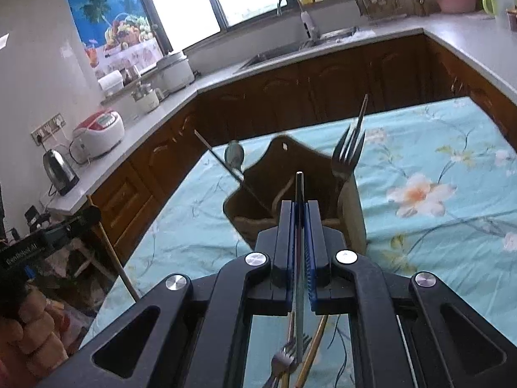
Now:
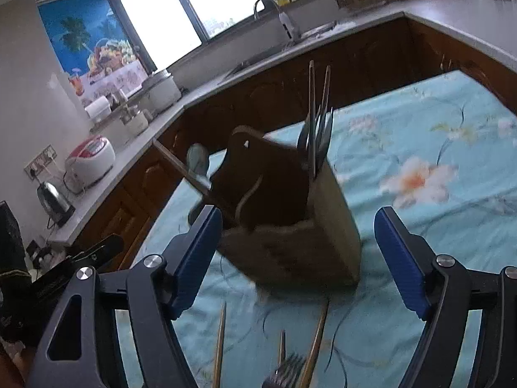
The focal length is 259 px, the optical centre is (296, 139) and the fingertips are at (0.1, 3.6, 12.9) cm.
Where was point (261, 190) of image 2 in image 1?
[293, 187]
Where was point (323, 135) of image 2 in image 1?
[355, 149]
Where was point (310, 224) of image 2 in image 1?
[336, 222]
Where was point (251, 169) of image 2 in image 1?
[284, 169]
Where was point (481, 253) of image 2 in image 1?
[466, 263]
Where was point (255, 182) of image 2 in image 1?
[288, 181]
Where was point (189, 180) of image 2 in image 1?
[228, 173]
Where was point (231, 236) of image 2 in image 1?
[263, 225]
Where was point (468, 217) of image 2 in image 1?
[459, 231]
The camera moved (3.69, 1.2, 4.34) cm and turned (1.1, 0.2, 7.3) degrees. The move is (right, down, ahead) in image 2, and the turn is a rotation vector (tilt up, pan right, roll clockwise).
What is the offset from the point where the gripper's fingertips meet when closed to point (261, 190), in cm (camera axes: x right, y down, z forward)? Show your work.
Same point in image 1: (293, 187)
Lens distortion: small
With the camera's turn undone = (293, 187) rotated by (-1.1, -0.2, -7.3) degrees = (299, 192)
Disparity in x = 299 - 261 = 38 px
Pixels from centre = 299 - 296 = 3 px
Depth = (focal length × move right - pixels from centre × move ahead) / disparity = (259 × 3.69 - 3 × 4.34) / 38 = (955.71 - 13.02) / 38 = 942.69 / 38 = 24.8 cm
Right of the camera = (x - centre x) × depth / focal length = (261 - 296) × 24.8 / 259 = -3.4 cm
Down from the camera = (y - centre y) × depth / focal length = (190 - 139) × 24.8 / 259 = 4.9 cm
From the fingertips = (right, down, depth) - fingertips = (-3.4, 4.9, 24.8) - (0.1, 3.6, 12.9) = (-3.5, 1.3, 11.9) cm
If I closed now, would that point be between the fingertips? no
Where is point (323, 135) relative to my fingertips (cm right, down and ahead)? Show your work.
Same point in image 1: (355, 149)
Lens distortion: small
With the camera's turn undone = (355, 149) rotated by (-1.1, -0.2, -7.3) degrees = (355, 146)
Disparity in x = 355 - 323 = 32 px
Pixels from centre = 355 - 296 = 59 px
Depth = (focal length × move right - pixels from centre × move ahead) / disparity = (259 × 3.69 - 59 × 4.34) / 32 = (955.71 - 256.06) / 32 = 699.65 / 32 = 21.9 cm
Right of the camera = (x - centre x) × depth / focal length = (323 - 296) × 21.9 / 259 = 2.3 cm
Down from the camera = (y - centre y) × depth / focal length = (135 - 139) × 21.9 / 259 = -0.3 cm
From the fingertips = (right, down, depth) - fingertips = (2.3, -0.3, 21.9) - (0.1, 3.6, 12.9) = (2.2, -3.9, 9.0) cm
If I closed now, would that point be between the fingertips? no
